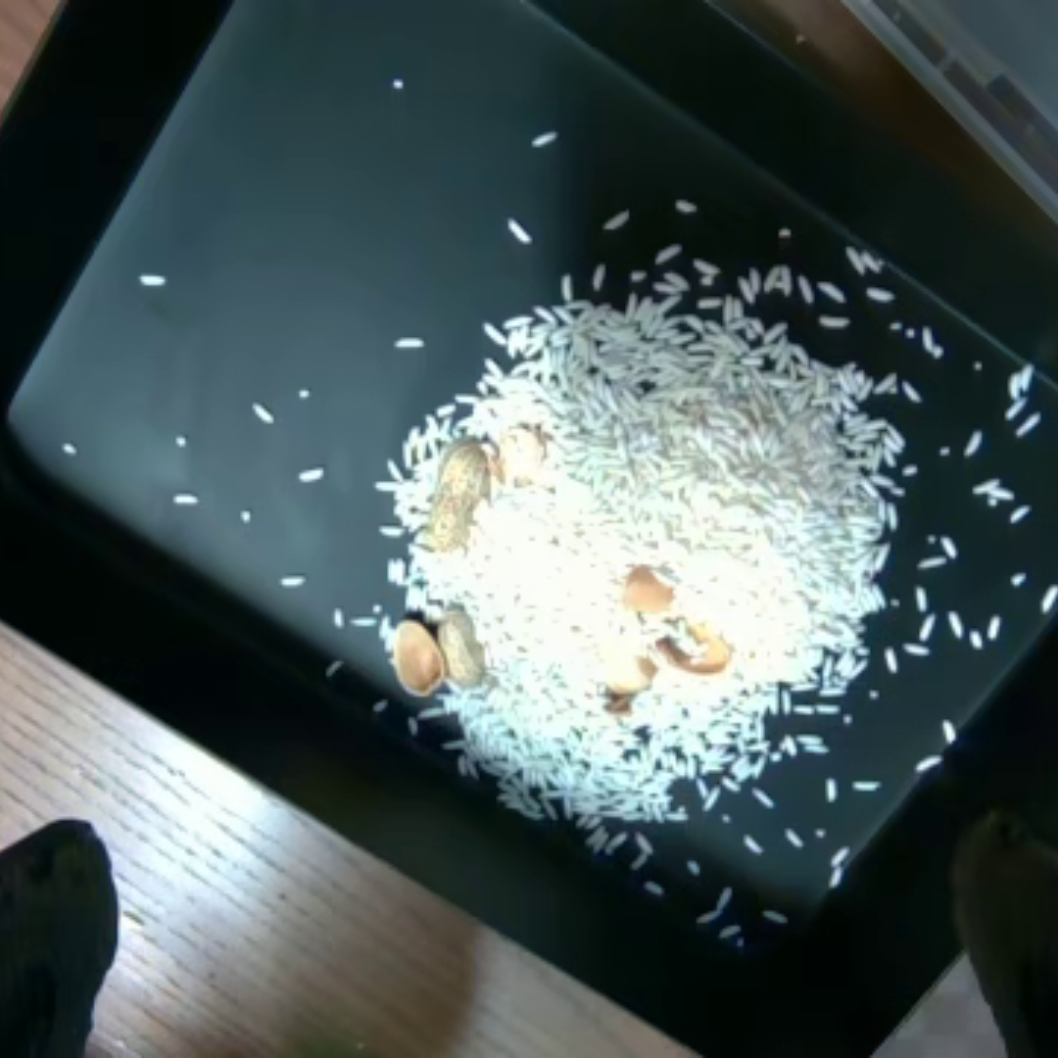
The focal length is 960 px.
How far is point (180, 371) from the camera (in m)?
0.235
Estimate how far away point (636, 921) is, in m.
0.254
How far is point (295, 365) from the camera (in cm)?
23.4
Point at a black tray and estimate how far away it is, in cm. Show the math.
Position in the image: (348, 166)
Edge pixels: (338, 827), (808, 84)
Size in pixels = √((808 − 338)² + (827 − 84)²) = 879 px
Real size ≈ 18.8 cm
Depth = focal length × real size / size in pixels = 960 × 18.8 / 879 = 20.5 cm
